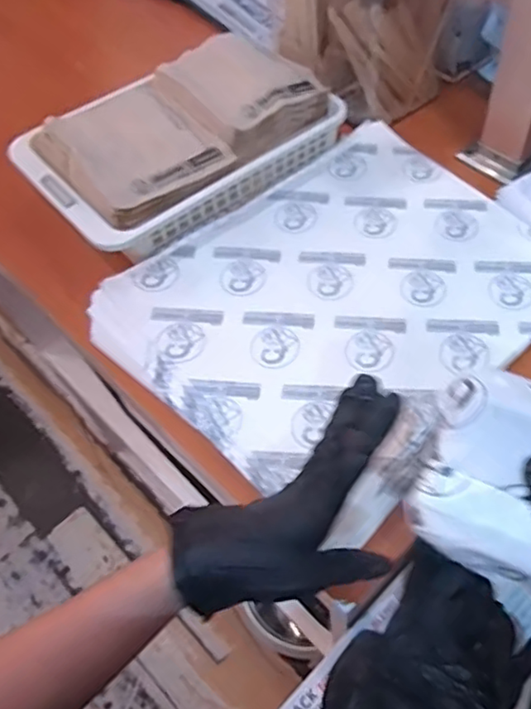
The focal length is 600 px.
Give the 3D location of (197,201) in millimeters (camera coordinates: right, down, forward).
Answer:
(-61, -144, 584)

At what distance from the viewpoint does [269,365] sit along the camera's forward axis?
512 mm

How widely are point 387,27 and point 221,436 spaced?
1.511 ft

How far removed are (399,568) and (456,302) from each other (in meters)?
0.232

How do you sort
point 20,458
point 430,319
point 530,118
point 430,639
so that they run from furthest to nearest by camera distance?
point 20,458 > point 530,118 > point 430,319 > point 430,639

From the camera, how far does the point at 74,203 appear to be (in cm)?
57.9

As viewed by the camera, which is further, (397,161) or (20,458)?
(20,458)

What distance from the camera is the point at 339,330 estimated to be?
524mm

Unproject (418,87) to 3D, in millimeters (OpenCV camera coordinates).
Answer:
(178, -310, 680)

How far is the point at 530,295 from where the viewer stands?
20.26 inches

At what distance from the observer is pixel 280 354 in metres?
0.518

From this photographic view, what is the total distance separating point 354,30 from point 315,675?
580 millimetres

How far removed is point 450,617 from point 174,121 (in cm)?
51.0

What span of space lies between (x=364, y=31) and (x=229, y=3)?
348mm

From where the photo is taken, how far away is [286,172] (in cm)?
63.6

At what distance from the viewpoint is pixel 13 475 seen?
1.534 metres

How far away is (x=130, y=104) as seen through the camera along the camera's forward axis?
633 millimetres

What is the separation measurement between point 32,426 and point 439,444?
4.742 ft

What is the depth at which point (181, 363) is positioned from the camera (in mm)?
522

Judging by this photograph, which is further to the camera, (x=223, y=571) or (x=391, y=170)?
(x=391, y=170)

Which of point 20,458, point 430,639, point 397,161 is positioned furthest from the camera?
point 20,458

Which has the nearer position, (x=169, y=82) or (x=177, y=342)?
(x=177, y=342)

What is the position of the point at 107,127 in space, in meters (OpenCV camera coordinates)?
(-0.148, -0.219, 0.611)
